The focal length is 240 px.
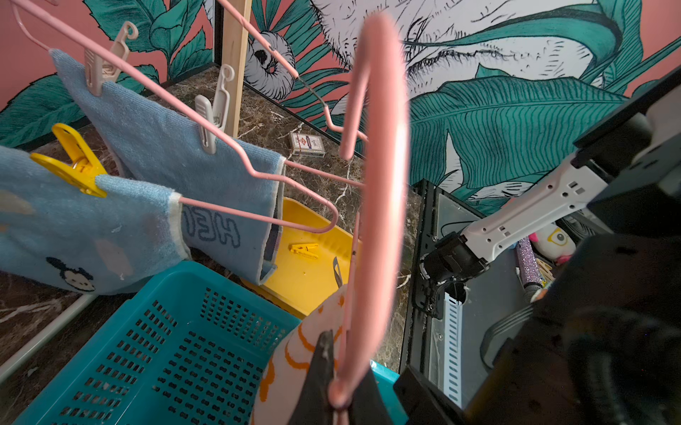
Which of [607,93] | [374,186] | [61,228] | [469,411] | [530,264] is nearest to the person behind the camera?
[374,186]

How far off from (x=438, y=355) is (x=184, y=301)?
0.449 metres

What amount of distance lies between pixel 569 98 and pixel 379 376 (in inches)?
26.55

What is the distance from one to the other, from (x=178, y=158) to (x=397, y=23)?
554mm

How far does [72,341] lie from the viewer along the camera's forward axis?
0.287 m

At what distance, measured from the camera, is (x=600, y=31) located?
17.89 inches

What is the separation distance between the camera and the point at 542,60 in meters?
0.506

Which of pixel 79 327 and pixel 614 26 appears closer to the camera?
pixel 79 327

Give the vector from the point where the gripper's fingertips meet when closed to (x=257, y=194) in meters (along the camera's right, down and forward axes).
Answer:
(-0.081, -0.062, 0.155)

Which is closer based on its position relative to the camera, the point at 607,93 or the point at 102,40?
the point at 102,40

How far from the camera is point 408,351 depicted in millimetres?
445

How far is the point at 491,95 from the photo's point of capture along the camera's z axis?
57.4 cm

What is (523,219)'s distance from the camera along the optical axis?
14.38 inches

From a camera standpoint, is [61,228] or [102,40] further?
[102,40]

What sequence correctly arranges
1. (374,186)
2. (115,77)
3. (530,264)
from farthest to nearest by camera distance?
(530,264), (115,77), (374,186)

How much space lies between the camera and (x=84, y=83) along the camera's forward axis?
9.39 inches

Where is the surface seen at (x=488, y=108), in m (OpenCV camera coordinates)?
(0.385, -0.227, 0.593)

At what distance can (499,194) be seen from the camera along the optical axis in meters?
0.723

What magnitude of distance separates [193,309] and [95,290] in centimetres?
11.1

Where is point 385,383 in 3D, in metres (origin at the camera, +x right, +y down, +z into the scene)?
(0.063, 0.205, 0.294)

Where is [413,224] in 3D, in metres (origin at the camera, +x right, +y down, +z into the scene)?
(0.211, 0.047, 0.638)

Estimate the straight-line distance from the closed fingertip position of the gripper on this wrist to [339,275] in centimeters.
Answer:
36.4

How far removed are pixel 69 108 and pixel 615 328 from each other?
28.79 inches

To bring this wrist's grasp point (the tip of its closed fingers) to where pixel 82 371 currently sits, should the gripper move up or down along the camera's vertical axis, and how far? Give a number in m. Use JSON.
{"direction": "down", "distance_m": 0.085}

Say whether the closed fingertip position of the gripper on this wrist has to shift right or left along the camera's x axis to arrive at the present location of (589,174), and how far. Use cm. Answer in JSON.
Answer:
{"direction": "right", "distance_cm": 31.6}

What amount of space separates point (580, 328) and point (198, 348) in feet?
1.292

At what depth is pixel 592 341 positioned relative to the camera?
0.086m
